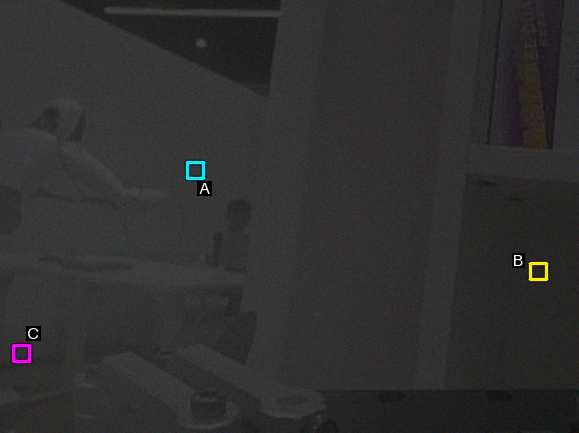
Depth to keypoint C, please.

4.13 m

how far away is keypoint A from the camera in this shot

5.37 m

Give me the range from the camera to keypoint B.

0.62 m

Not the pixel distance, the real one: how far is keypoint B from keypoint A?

4.84 m

